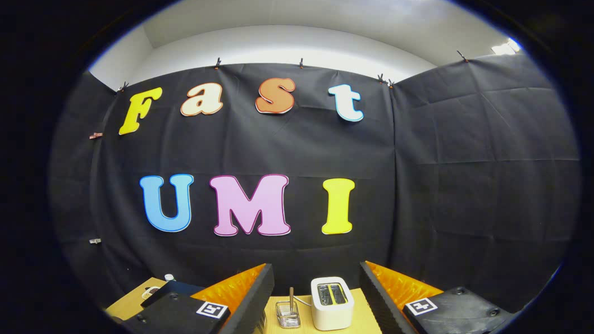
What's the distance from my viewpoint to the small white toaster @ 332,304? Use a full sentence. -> In this image, the depth of the small white toaster @ 332,304 is roughly 369 millimetres.
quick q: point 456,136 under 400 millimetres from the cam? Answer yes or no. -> no
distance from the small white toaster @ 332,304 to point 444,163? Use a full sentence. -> Measured point to point, the small white toaster @ 332,304 and point 444,163 are 862 millimetres apart.
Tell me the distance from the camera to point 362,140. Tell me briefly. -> The distance from the camera to point 362,140 is 985 millimetres.
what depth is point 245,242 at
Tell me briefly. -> The scene depth at point 245,242 is 761 millimetres.
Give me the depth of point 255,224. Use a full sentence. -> The estimated depth of point 255,224 from the camera is 790 millimetres.
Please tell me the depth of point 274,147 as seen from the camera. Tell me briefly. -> Point 274,147 appears at a camera distance of 870 millimetres.
